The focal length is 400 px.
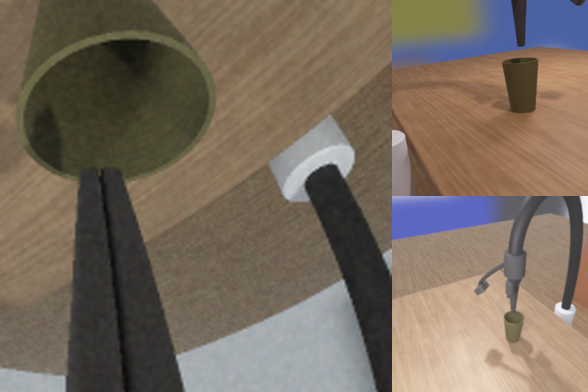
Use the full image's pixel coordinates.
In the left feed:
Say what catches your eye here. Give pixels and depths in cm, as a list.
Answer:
- cup [111,81]: 20.7 cm

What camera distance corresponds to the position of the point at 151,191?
387 millimetres

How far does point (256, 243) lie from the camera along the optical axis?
8.981 feet

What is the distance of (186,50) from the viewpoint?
0.13 meters

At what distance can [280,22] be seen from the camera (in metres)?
0.27

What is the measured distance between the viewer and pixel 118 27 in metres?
0.12
